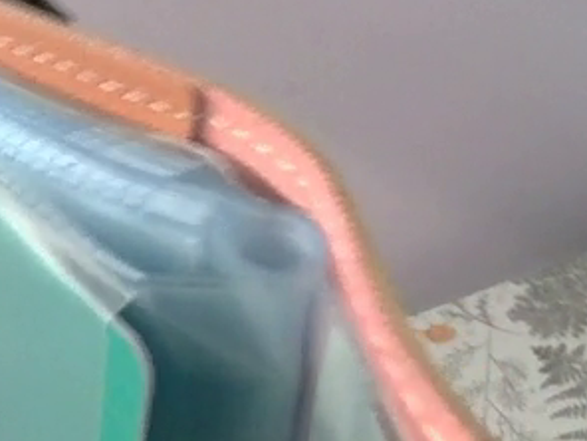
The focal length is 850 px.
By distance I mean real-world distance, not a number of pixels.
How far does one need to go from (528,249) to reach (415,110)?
0.164 m

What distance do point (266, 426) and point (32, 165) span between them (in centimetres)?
3.7

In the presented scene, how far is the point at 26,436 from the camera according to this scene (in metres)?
0.102

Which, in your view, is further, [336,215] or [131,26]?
[131,26]

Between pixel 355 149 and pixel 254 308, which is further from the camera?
pixel 355 149

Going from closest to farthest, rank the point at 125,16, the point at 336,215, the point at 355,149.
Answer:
the point at 336,215, the point at 125,16, the point at 355,149

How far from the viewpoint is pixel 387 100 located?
623 millimetres

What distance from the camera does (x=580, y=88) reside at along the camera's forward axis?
2.151ft

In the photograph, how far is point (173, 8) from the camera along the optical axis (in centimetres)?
55.3

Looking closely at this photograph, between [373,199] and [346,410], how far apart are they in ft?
1.914

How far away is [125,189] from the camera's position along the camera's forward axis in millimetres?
84

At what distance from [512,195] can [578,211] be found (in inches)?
2.30

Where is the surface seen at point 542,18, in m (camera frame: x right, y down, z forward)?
(0.162, -0.134, 0.622)

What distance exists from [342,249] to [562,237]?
2.192 ft

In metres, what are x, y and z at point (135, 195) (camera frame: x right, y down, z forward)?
(-0.016, -0.002, 0.084)

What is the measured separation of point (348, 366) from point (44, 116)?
0.041 m

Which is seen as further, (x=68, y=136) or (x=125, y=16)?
(x=125, y=16)

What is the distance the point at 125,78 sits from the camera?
9.0 cm

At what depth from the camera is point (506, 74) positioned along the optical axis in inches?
25.01

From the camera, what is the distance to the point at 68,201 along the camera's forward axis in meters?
0.087

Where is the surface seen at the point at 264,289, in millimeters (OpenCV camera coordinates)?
(-3, 7, 81)

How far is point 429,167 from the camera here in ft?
2.157

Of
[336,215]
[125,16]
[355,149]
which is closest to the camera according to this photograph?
[336,215]
